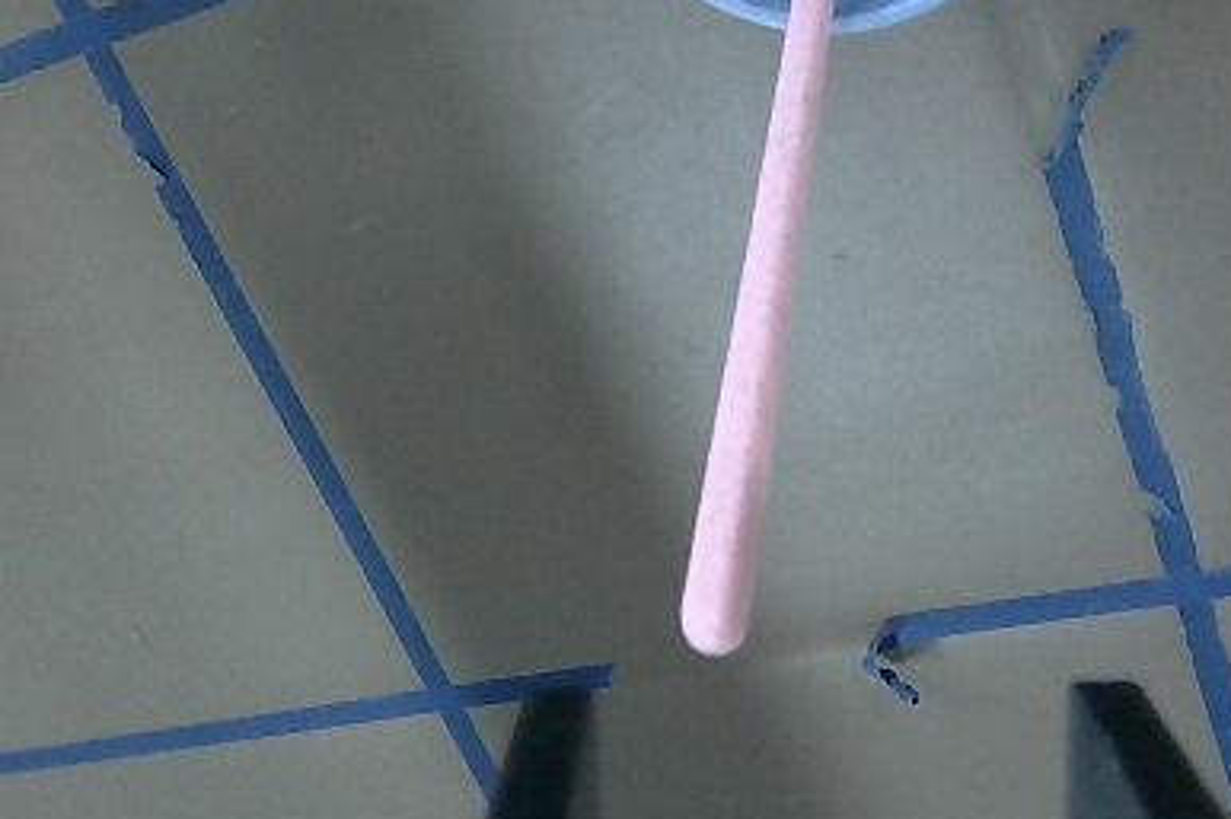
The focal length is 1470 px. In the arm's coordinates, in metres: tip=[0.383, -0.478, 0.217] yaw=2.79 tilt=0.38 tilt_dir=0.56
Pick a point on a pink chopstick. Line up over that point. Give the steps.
Pink chopstick: at (719, 597)
Going straight down, the gripper lands at: (989, 127)
Error right in the picture ≈ -0.018 m
Error up in the picture ≈ 0.004 m
Picture right, in the arm's axes = (cos(yaw), sin(yaw)) = (cos(2.79), sin(2.79)) = (-0.939, 0.344)
Picture up, in the arm's axes = (-sin(yaw), cos(yaw)) = (-0.344, -0.939)
Move = error right * picture right + error up * picture up = -0.018 * (-0.939, 0.344) + 0.004 * (-0.344, -0.939) = (0.016, -0.010) m
Goal = tip + move = (0.383, -0.478) + (0.016, -0.010) = (0.399, -0.488) m
Distance to move = sqrt(0.016^2 + (-0.010)^2) = 0.019 m
Lined up before moving (within 0.02 m)? 0.019 < 0.02, so yes
